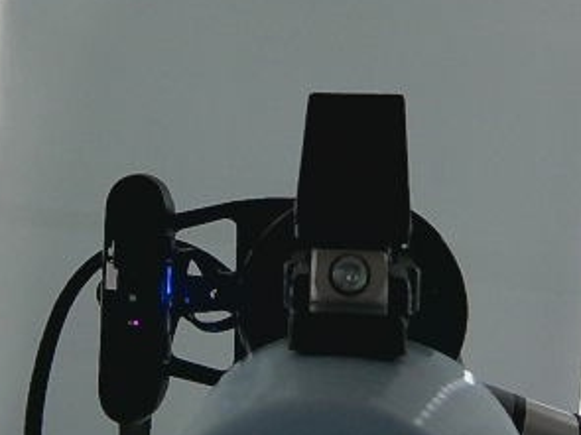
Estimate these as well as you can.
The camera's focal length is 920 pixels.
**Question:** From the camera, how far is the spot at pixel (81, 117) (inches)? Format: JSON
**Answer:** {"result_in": 93.2}

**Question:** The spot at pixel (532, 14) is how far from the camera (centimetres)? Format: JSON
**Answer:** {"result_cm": 241.5}

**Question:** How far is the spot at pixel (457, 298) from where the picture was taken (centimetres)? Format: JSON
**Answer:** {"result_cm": 30.6}

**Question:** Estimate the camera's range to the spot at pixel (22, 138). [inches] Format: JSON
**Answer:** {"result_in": 92.9}

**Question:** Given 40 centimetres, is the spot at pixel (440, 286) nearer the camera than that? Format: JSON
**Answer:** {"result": true}

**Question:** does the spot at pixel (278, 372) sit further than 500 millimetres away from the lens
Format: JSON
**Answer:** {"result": false}

